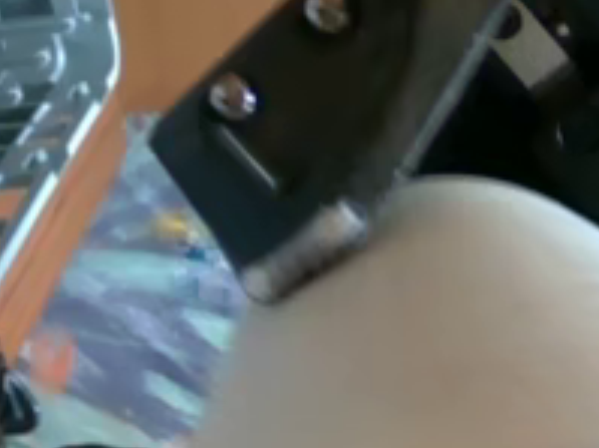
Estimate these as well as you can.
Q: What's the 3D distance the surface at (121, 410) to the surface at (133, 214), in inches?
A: ~12.9 inches
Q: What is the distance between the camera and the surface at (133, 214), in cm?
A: ~112.3 centimeters
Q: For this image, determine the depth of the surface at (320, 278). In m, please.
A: ~0.116 meters
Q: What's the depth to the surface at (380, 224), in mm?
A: ~121 millimeters
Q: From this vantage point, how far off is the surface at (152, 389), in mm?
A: ~1280 millimeters
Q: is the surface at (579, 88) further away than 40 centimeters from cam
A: No
